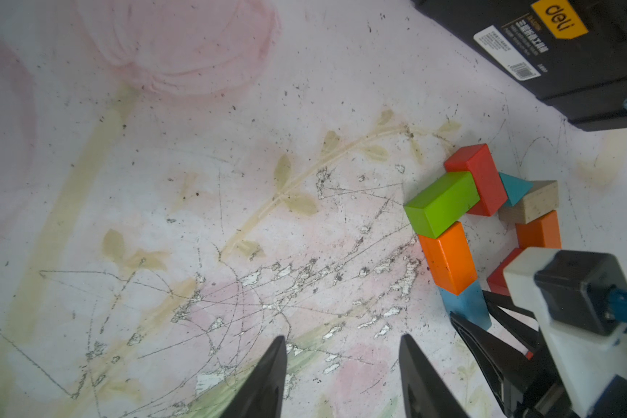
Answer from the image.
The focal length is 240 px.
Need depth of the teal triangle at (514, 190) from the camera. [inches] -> The teal triangle at (514, 190) sits about 9.6 inches away.
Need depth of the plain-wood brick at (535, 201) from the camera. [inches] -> The plain-wood brick at (535, 201) sits about 10.2 inches away.
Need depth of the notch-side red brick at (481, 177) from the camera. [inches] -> The notch-side red brick at (481, 177) sits about 8.9 inches away.
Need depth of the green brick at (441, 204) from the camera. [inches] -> The green brick at (441, 204) sits about 8.3 inches away.
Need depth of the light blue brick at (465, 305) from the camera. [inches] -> The light blue brick at (465, 305) sits about 9.2 inches away.
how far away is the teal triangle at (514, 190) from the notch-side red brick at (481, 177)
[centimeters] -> Close to 4.9 centimeters.
